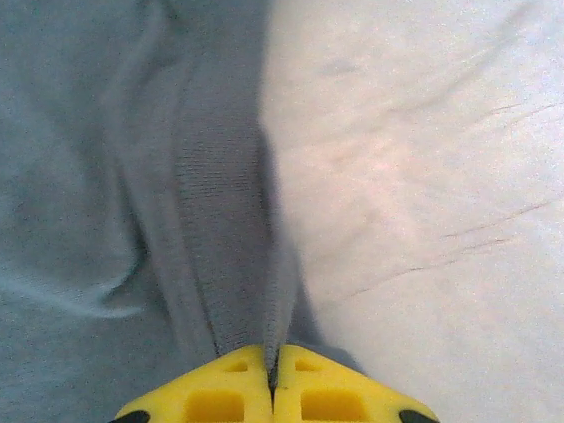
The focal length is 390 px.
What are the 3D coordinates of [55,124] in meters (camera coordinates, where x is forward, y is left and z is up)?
(0.132, 0.078, 0.030)

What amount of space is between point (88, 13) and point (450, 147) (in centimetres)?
13.6

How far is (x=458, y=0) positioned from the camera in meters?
0.145

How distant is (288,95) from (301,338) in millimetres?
84

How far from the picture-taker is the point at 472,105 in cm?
14.2

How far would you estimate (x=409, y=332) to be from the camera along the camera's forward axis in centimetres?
13.4

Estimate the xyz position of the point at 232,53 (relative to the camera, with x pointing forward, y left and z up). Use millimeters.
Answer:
(138, 17, 55)

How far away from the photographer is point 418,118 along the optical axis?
0.140 meters

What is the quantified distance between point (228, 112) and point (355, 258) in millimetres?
66

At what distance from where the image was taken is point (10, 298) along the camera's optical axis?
0.407 feet

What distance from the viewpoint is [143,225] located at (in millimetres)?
128

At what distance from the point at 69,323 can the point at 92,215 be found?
0.119 feet

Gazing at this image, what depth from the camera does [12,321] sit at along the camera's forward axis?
12.4 centimetres

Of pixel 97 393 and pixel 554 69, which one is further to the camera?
pixel 554 69

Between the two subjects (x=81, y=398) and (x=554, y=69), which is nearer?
(x=81, y=398)

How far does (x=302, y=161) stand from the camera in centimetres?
13.7

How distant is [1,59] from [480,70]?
16.9 cm

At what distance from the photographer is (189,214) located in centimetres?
13.0

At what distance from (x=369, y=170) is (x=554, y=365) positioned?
0.092 metres

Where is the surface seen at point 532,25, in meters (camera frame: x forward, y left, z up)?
(0.145, -0.090, 0.067)
